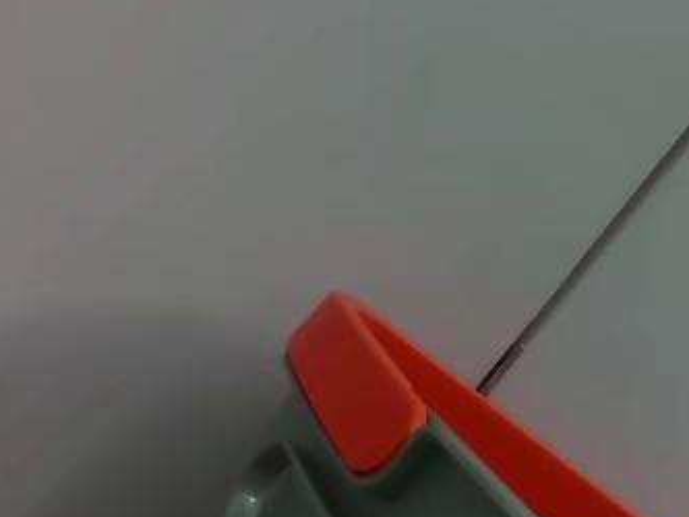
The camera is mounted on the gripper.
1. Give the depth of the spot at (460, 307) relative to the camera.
47.5cm.
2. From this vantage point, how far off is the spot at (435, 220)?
46.3cm.
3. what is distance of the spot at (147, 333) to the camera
44.2cm.
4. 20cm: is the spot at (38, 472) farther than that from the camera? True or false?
True.
